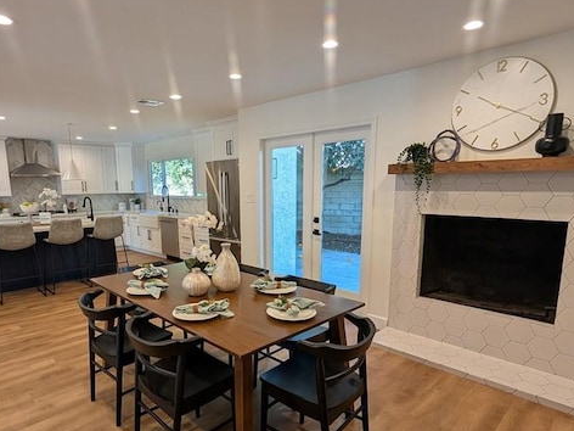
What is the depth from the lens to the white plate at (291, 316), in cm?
197.9
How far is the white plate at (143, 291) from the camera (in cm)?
241.0
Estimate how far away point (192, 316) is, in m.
1.98
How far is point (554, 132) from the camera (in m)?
2.46
